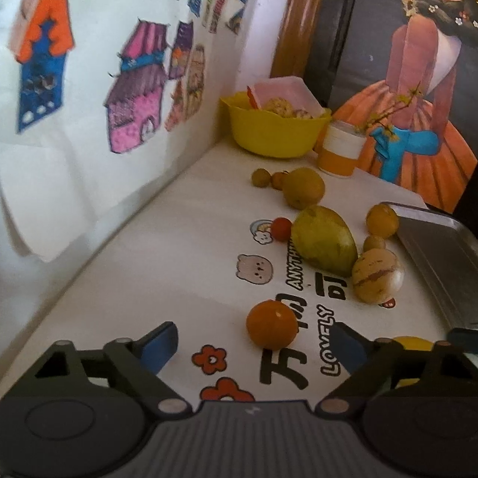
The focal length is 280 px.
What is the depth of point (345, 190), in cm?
46.0
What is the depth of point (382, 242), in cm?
29.1
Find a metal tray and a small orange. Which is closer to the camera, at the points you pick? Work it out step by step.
Metal tray: at (474, 293), depth: about 28.1 cm
Small orange: at (273, 327), depth: about 16.6 cm
Compare the depths: 16.6 < 28.1
Answer: small orange
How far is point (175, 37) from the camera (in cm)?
18.1
